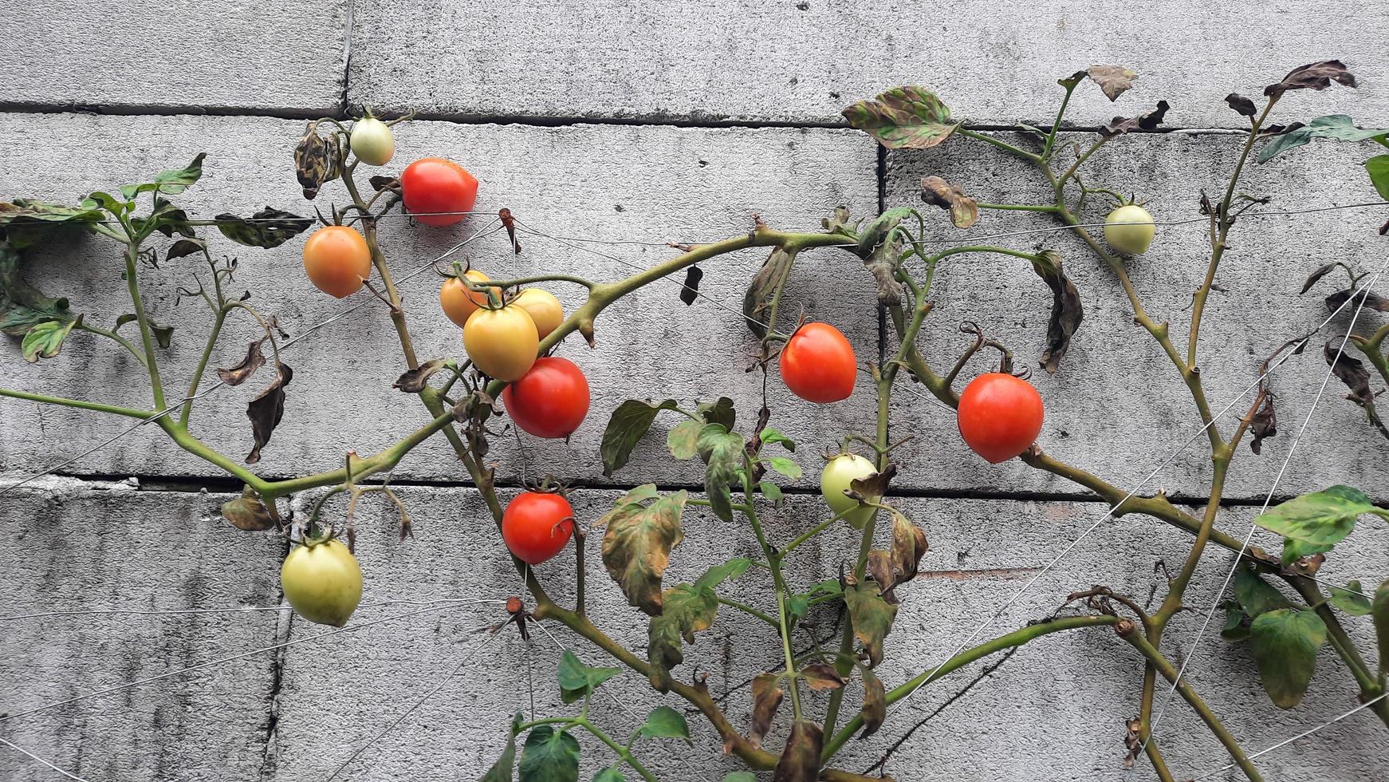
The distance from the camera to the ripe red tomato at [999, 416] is 26.8 in.
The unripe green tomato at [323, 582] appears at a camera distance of 24.9 in.
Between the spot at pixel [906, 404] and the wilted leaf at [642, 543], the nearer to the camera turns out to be the wilted leaf at [642, 543].
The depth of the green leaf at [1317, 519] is 26.6 in.
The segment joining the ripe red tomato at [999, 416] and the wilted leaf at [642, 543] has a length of 8.6 in.
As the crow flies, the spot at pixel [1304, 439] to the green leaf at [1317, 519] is 5.3 in.
